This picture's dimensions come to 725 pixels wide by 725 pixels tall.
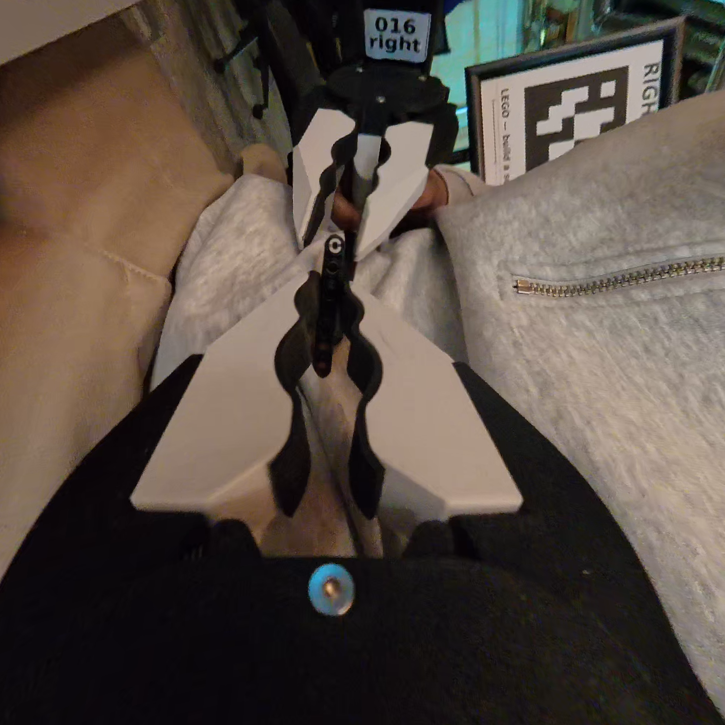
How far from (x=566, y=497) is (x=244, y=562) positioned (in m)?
0.05

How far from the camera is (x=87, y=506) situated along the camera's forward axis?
0.06m

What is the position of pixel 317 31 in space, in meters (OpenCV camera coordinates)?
(-0.224, -1.631, 1.751)

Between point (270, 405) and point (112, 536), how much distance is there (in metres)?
0.03

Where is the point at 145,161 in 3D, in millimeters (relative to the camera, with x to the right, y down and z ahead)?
(-103, -96, 170)

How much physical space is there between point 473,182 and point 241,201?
198 millimetres

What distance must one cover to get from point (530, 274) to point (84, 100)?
203mm

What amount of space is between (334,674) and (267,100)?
264.6 cm

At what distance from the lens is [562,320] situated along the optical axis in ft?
0.52

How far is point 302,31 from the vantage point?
5.787 ft

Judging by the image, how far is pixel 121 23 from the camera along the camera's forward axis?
17.9 centimetres

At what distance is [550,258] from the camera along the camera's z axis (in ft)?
0.58

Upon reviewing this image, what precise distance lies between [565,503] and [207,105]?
192.3 cm

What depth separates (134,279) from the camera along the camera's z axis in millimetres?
133

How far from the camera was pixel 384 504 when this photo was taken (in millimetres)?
77

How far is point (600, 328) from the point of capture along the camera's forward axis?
6.13 inches

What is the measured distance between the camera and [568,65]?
23.53 inches

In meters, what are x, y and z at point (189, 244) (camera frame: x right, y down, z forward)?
(-0.078, -0.054, 0.166)
